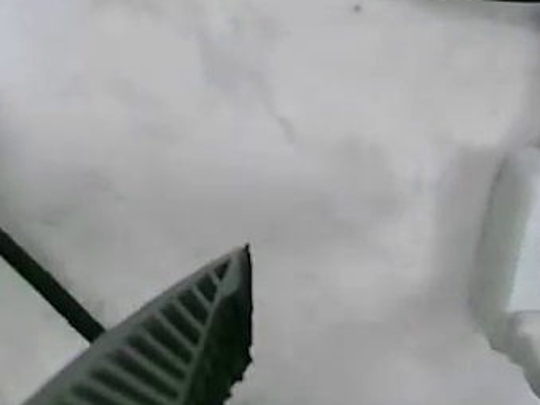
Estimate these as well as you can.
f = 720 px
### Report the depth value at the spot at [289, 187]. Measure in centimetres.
Roughly 18.0 centimetres

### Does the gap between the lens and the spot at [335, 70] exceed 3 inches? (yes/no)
Yes

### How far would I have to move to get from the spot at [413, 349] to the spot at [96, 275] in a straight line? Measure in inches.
Roughly 3.5 inches

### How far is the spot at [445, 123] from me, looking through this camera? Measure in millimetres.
Roughly 168 millimetres

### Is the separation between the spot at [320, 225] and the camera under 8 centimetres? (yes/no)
No

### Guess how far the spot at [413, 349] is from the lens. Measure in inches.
Roughly 8.1 inches

